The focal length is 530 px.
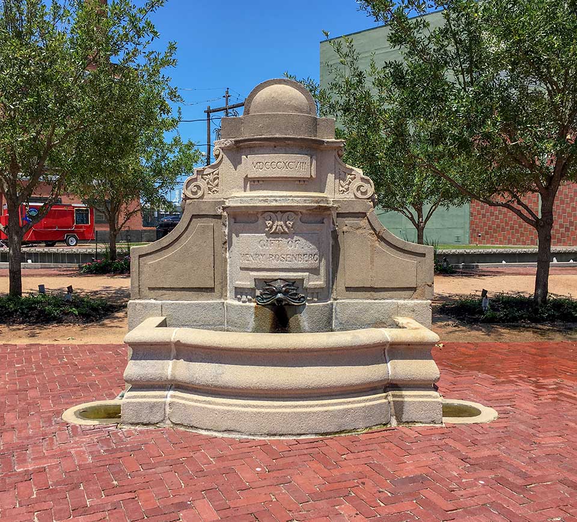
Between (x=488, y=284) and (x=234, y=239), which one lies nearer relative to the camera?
(x=234, y=239)

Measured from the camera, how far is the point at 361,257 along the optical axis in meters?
6.61

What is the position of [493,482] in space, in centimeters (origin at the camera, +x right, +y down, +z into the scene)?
(161, 174, 414)

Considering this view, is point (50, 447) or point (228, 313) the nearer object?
point (50, 447)

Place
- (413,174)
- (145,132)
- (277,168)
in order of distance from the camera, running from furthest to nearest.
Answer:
(413,174) > (145,132) > (277,168)

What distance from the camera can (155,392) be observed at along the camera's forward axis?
5.29m

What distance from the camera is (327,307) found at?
657 cm

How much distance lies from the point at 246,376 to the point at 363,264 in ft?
7.73

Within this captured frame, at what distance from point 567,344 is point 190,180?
23.7ft

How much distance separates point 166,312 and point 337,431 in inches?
105

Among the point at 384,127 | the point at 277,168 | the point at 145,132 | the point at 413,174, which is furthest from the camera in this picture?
the point at 413,174

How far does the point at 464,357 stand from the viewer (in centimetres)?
848

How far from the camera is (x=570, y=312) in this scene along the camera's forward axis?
11516 mm

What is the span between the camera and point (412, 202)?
18.2 m

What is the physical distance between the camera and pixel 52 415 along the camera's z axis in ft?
18.4

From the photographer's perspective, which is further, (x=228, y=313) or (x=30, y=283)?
(x=30, y=283)

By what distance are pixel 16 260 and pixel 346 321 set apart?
9332mm

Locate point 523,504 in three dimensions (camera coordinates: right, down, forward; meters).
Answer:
(1.71, 1.76, 3.82)

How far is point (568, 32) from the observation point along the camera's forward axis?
31.0 ft

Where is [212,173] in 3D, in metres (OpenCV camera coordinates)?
(-0.96, -1.10, 6.64)

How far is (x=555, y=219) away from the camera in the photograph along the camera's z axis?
1208 inches

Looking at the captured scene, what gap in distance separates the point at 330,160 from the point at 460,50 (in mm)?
6631

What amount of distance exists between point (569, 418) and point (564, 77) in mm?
7288
